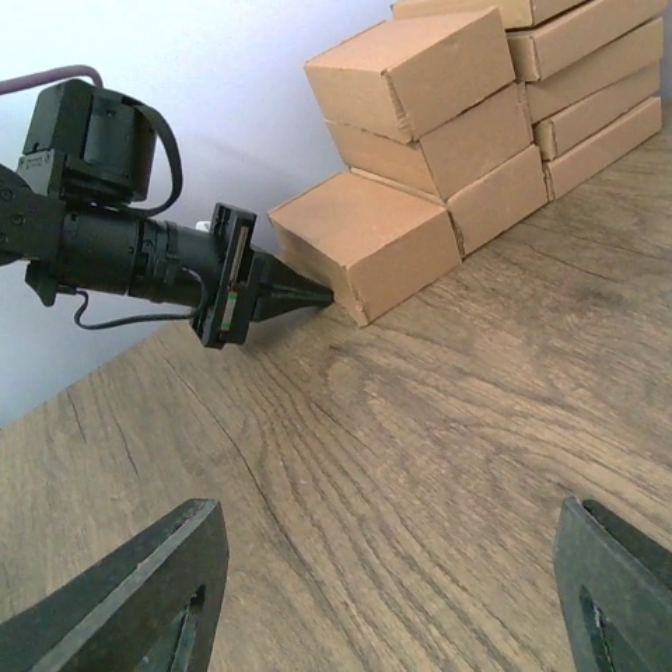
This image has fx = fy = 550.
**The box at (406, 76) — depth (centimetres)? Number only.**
35.2

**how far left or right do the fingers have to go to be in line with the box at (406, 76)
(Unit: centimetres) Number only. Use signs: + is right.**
1.1

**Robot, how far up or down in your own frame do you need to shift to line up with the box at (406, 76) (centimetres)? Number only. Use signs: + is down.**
-7.5

